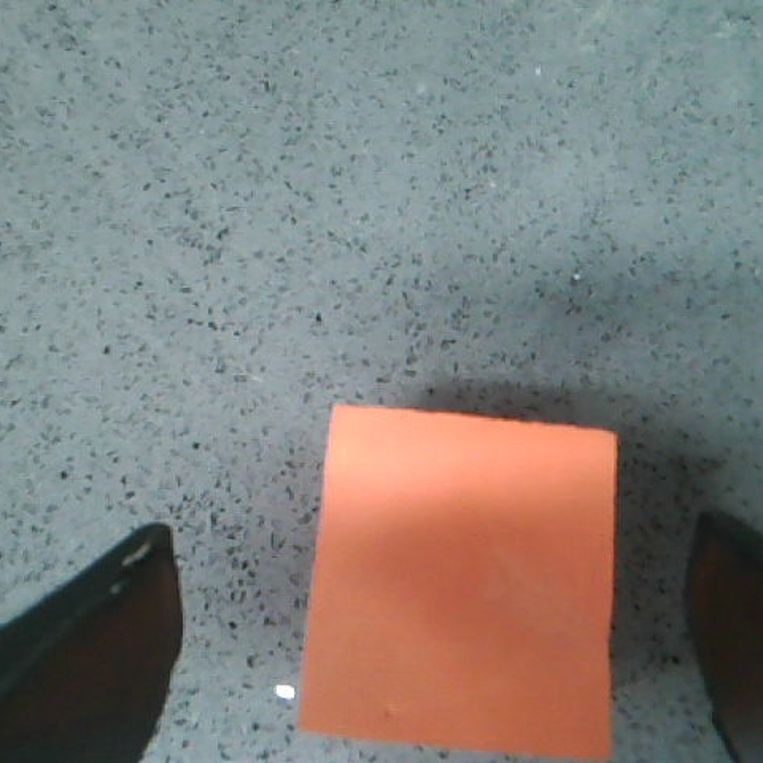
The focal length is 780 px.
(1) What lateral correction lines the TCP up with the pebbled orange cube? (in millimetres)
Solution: 3 mm right
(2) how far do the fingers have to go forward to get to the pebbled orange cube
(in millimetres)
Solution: 30 mm
